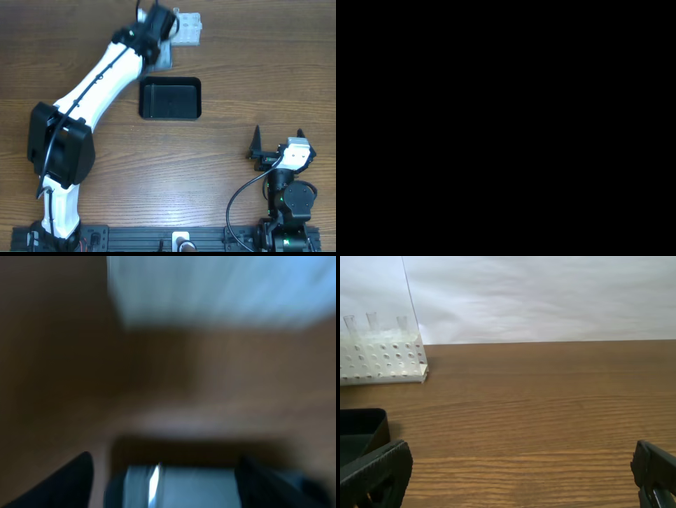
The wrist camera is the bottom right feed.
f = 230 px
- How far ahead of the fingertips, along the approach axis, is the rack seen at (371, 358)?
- 29.2 centimetres
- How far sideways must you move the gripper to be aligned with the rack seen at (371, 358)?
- left: 29.8 centimetres
